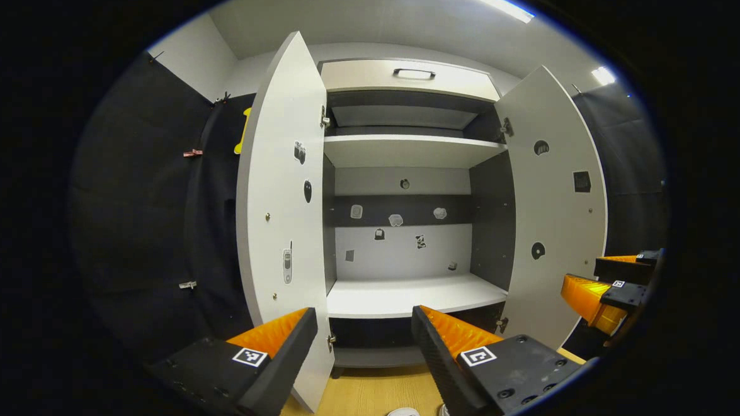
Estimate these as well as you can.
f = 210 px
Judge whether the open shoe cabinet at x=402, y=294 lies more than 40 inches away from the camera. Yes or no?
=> no
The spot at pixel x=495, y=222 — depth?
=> 52.2 centimetres
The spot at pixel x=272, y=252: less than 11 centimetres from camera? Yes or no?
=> no
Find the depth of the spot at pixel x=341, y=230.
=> 67.4 centimetres
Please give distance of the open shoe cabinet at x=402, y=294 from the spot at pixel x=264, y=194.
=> 47.3 centimetres
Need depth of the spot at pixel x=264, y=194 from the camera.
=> 18.6 centimetres
